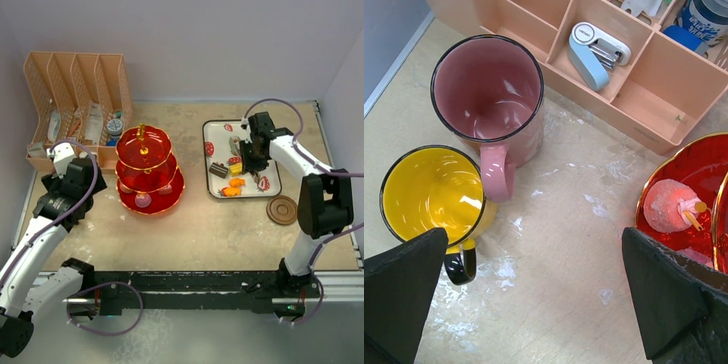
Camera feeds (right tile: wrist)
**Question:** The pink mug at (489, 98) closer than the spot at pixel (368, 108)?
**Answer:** yes

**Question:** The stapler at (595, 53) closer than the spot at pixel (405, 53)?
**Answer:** yes

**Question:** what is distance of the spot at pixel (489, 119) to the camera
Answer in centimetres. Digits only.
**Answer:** 33.4

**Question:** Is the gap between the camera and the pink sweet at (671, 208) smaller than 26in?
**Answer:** yes

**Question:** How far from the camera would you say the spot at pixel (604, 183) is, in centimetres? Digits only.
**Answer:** 33.5

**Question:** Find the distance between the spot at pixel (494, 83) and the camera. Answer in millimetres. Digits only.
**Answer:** 290

